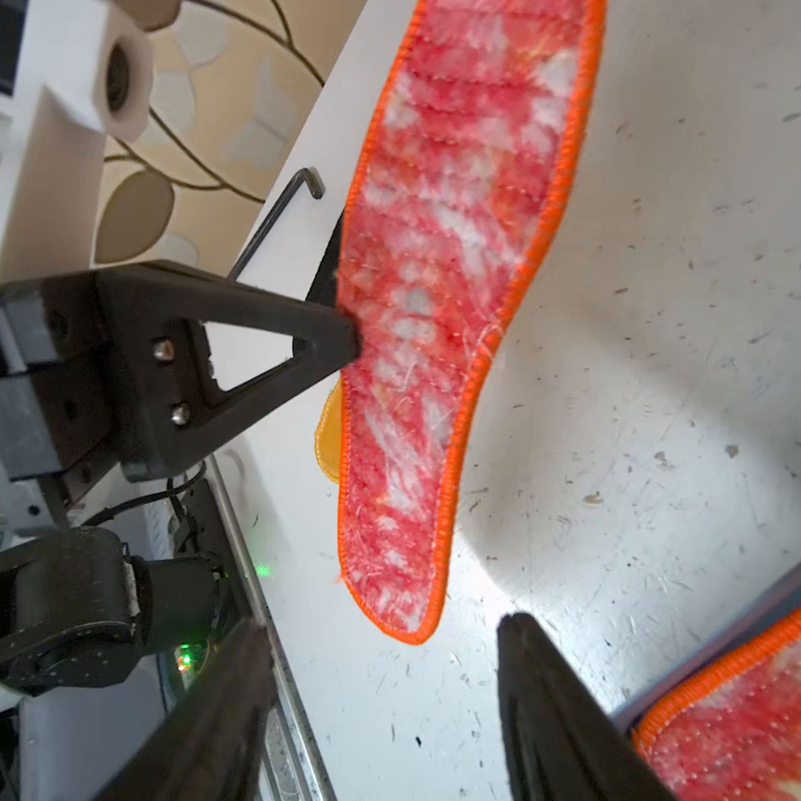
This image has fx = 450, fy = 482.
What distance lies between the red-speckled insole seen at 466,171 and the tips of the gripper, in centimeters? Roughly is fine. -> Around 13 cm
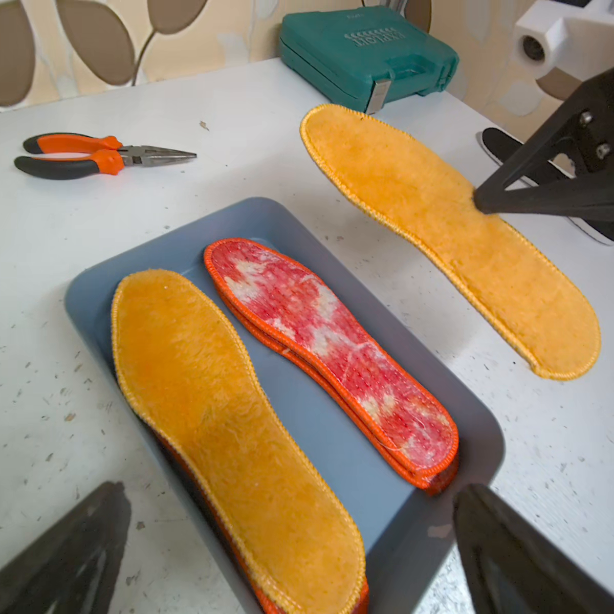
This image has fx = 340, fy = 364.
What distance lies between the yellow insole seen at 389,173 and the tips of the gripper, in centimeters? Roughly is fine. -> Around 21 cm
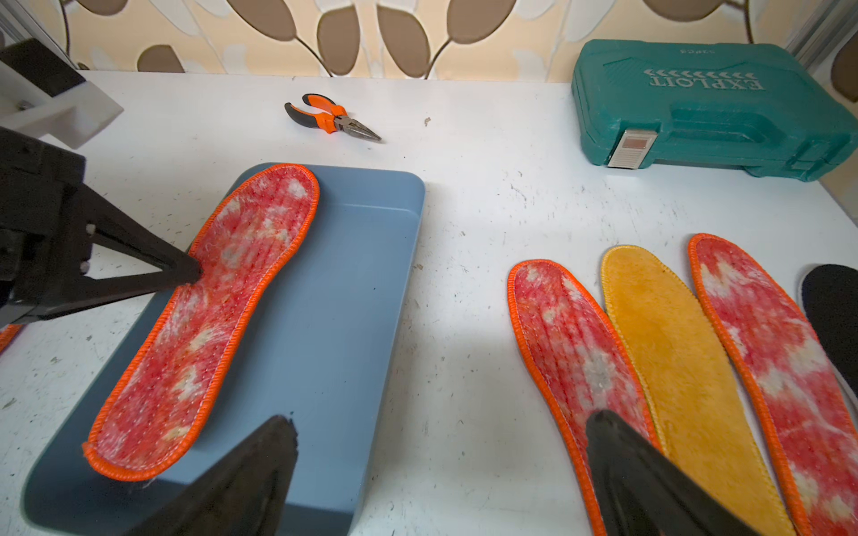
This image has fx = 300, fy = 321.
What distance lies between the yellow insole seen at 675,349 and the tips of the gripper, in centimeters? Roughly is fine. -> Around 22 cm
